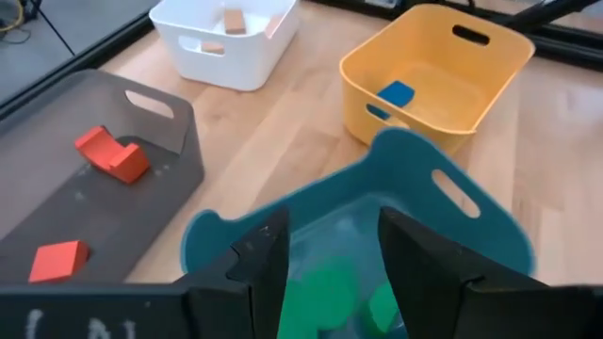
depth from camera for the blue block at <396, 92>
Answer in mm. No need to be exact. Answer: It's roughly 370 millimeters from the lens.
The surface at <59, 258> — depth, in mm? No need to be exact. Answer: The surface at <59, 258> sits about 240 millimeters away.
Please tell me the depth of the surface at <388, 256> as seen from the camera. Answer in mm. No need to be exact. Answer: I'd estimate 95 millimeters.
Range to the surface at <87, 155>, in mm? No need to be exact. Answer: Its depth is about 296 millimeters.
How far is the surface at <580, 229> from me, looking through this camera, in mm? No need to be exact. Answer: About 284 millimeters from the camera.
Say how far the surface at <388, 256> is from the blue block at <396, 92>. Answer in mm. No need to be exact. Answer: It comes to 313 millimeters.
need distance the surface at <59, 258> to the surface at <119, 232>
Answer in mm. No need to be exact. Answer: Roughly 65 millimeters in a straight line.
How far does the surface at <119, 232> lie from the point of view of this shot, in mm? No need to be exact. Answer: I'd say 223 millimeters.
